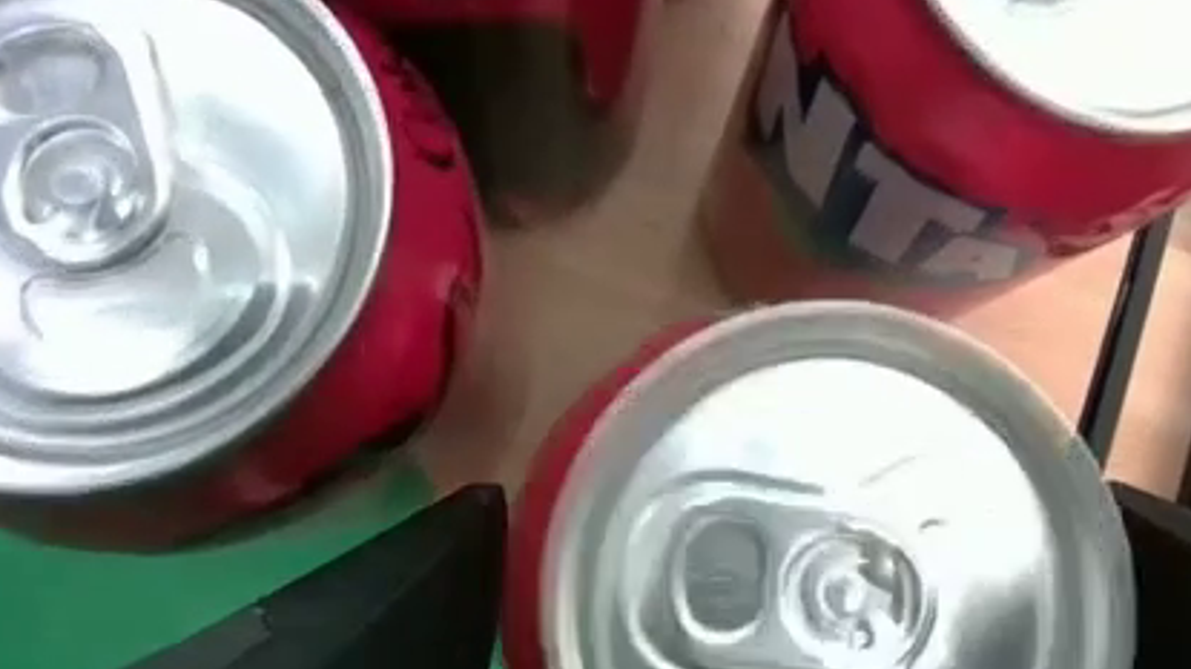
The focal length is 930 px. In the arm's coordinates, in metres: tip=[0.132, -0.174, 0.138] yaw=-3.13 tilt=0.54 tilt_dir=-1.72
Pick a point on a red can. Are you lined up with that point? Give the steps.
Red can: at (816, 578)
Going straight down, the gripper lands at: (818, 533)
Offset right in the image ≈ -0.004 m
Offset up in the image ≈ -0.005 m
Image right, in the arm's axes = (cos(yaw), sin(yaw)) = (cos(-3.13), sin(-3.13)) = (-1.000, -0.012)
Image up, in the arm's axes = (-sin(yaw), cos(yaw)) = (0.012, -1.000)
Move = offset right × image right + offset up × image up = -0.004 × (-1.000, -0.012) + (-0.005) × (0.012, -1.000) = (0.004, 0.005) m
New position = tip + move = (0.132, -0.174) + (0.004, 0.005) = (0.136, -0.169) m
Distance to move = √(0.004² + 0.005²) = 0.006 m
Lined up (within 0.02 m)? 0.006 < 0.02, so yes
